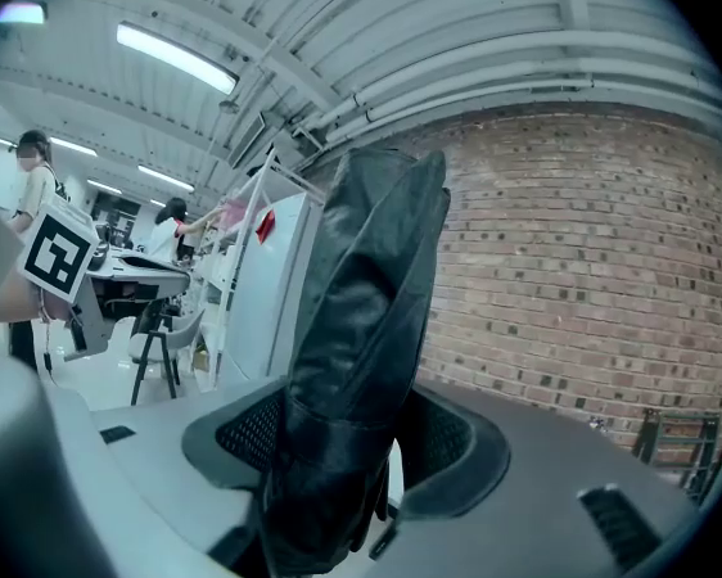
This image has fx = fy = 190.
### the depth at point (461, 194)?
Its depth is about 924 mm.

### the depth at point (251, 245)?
Its depth is about 960 mm.

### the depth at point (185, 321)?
Its depth is about 1095 mm.

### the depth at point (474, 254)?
Its depth is about 847 mm.

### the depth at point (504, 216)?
Its depth is about 781 mm.

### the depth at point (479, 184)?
Its depth is about 870 mm.

